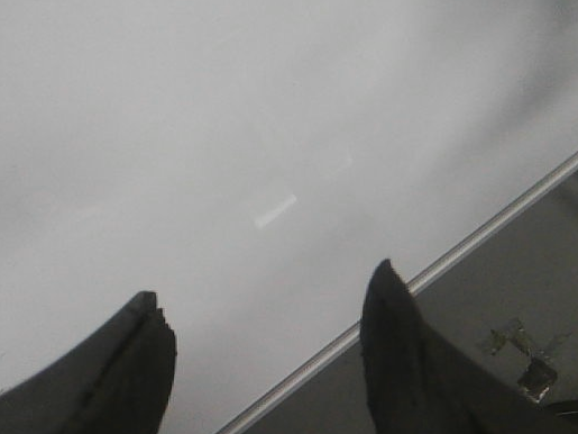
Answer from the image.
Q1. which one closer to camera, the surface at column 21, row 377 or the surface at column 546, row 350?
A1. The surface at column 21, row 377.

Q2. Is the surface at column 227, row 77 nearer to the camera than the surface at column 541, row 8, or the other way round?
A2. The surface at column 227, row 77.

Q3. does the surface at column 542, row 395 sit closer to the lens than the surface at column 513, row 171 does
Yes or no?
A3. No.

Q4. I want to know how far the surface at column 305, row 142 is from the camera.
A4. 0.367 m.

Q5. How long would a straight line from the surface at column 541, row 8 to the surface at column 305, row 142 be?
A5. 0.204 m.

